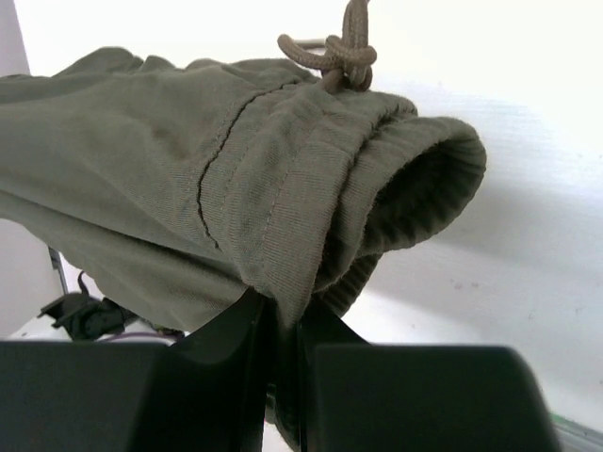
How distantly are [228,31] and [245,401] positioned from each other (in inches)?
16.33

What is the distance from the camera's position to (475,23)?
0.276 meters

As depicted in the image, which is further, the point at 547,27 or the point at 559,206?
the point at 559,206

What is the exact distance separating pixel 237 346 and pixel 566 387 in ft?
1.209

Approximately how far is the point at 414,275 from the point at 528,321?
105 millimetres

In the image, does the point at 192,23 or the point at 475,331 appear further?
the point at 192,23

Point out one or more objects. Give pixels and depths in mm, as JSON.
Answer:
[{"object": "ribbed waistband", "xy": [311, 179], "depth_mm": 109}]

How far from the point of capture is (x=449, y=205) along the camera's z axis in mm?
158

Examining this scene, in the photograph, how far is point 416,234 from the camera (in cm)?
16.3

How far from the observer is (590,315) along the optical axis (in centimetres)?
29.4

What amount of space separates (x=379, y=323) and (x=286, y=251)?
1.090 ft

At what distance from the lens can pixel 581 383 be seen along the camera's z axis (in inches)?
12.33

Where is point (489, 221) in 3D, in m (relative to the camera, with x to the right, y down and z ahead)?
(0.161, -0.009, 0.313)

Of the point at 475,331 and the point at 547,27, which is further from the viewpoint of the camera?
the point at 475,331

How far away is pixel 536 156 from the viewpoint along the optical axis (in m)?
0.280

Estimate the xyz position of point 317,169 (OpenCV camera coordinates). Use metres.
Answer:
(0.005, -0.019, 0.110)

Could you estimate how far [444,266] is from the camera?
347 millimetres

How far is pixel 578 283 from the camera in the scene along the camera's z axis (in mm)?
292
